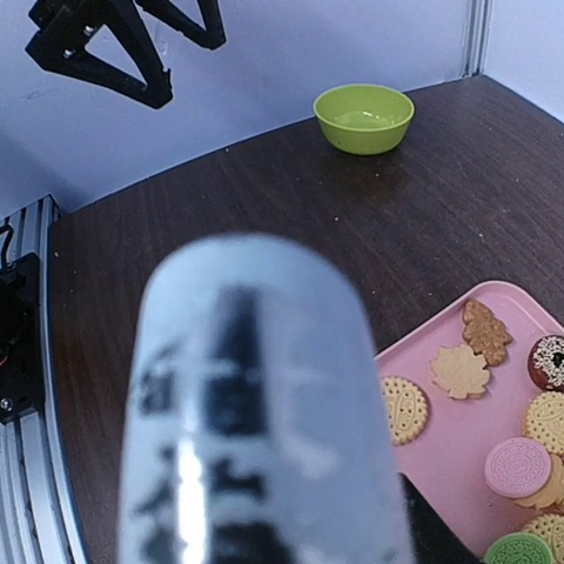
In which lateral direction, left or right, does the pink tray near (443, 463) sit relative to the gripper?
right
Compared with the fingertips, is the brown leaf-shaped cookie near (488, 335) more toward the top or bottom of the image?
top
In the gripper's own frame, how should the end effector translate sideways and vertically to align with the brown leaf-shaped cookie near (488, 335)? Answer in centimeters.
right by 13.7 cm, down by 6.2 cm
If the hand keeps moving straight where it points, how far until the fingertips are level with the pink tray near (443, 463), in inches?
4.0 in
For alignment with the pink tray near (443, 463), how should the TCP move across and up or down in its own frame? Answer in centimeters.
right by 9.1 cm, down by 11.7 cm
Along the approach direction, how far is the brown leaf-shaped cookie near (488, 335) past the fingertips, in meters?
0.172 m
